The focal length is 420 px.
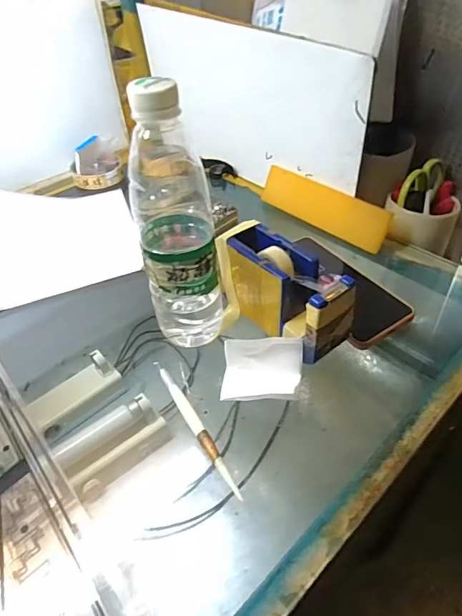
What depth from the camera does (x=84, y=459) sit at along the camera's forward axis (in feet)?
1.516

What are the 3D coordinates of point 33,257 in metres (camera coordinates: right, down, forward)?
(-0.256, -0.065, 0.543)

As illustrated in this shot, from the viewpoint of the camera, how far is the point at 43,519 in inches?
11.61

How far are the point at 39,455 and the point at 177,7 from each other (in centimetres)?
59.3

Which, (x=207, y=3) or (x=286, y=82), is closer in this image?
(x=286, y=82)

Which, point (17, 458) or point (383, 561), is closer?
point (17, 458)

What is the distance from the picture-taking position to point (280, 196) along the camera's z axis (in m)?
0.571

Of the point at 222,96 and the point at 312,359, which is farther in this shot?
the point at 222,96

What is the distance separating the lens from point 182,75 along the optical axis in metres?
0.640

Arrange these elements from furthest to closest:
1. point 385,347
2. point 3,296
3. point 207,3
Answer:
point 207,3 → point 385,347 → point 3,296

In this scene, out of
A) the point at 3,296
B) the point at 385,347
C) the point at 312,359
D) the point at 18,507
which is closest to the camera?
the point at 18,507

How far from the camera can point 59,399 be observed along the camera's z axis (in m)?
0.590

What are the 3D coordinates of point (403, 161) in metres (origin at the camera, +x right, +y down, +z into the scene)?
(0.222, -0.188, 0.538)

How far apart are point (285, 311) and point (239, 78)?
1.186 ft

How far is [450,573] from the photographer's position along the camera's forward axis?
37.02 inches

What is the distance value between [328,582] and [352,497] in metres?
0.805

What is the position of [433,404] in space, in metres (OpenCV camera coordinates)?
(0.167, 0.079, 0.346)

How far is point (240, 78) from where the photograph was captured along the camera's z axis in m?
0.556

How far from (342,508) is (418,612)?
867mm

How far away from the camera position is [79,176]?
65.2 centimetres

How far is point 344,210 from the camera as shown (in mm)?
517

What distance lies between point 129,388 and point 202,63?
1.547 ft

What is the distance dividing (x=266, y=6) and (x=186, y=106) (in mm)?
177
